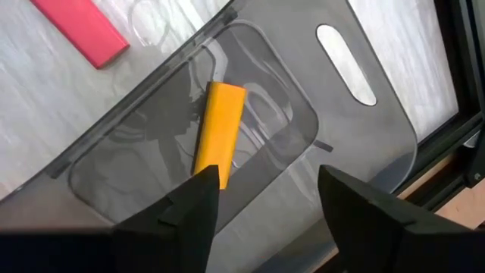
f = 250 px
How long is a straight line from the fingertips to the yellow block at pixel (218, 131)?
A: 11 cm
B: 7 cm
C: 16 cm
B

